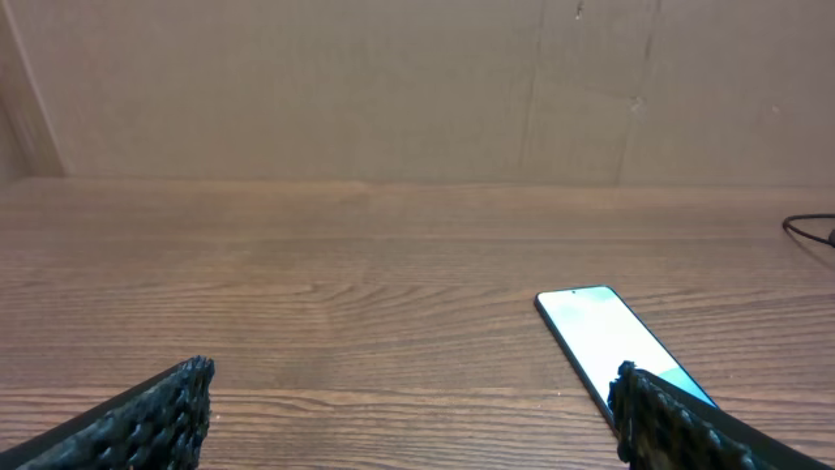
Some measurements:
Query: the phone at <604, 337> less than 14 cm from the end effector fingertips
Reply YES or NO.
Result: NO
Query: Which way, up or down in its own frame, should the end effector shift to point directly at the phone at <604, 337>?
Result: down
